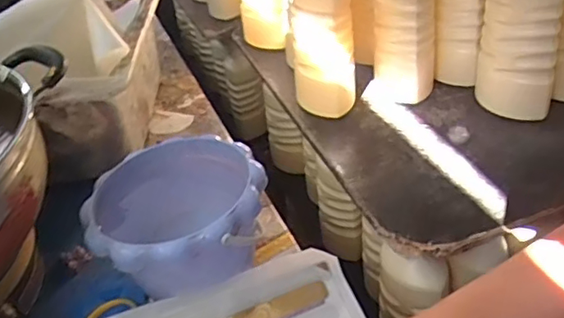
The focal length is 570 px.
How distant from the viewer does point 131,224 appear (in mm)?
578

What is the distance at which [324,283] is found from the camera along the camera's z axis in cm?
51.9

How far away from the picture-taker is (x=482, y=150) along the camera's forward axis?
24.74 inches

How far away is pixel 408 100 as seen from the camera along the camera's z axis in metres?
0.72

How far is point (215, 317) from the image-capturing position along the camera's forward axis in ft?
1.65

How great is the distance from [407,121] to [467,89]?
4.39 inches

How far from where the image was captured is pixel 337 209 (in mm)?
832

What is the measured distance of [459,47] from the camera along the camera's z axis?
0.70m

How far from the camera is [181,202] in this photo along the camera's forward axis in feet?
1.87

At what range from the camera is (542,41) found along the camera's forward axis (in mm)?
604

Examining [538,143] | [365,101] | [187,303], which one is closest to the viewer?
[187,303]

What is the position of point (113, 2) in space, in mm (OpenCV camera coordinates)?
(-255, -237, 866)

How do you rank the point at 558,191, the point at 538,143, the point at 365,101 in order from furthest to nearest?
1. the point at 365,101
2. the point at 538,143
3. the point at 558,191

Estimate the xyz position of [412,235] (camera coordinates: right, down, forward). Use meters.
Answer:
(0.124, 0.072, 0.532)

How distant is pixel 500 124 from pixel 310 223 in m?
0.58

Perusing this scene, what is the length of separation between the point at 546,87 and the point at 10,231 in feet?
1.84

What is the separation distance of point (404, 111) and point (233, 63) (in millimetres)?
503

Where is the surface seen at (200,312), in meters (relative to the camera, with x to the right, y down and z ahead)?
(-0.071, 0.134, 0.498)

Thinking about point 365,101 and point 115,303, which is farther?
point 365,101

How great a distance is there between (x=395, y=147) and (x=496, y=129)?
12.5 centimetres

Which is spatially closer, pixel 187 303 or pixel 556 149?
pixel 187 303

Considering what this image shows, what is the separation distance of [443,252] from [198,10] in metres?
0.79

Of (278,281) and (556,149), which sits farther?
(556,149)
